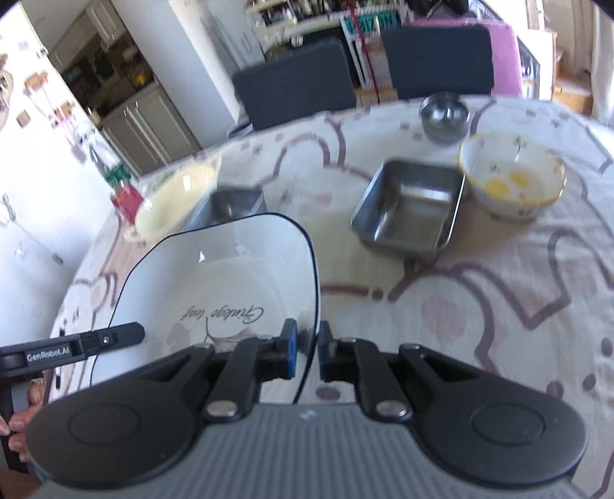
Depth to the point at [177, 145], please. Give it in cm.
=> The camera sees the point at [177, 145] at a depth of 236.7 centimeters.
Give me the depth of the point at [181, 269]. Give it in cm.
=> In this image, the depth of the point at [181, 269] is roughly 21.1 centimeters.
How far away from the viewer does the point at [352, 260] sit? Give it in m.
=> The distance from the camera to the point at [352, 260] is 0.332 meters.
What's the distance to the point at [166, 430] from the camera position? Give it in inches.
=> From where the picture was taken, the point at [166, 430] is about 1.8 inches away.
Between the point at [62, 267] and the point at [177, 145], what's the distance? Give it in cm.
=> The distance separating the point at [62, 267] and the point at [177, 145] is roughly 191.5 centimeters.
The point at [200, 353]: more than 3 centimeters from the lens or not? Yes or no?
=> yes
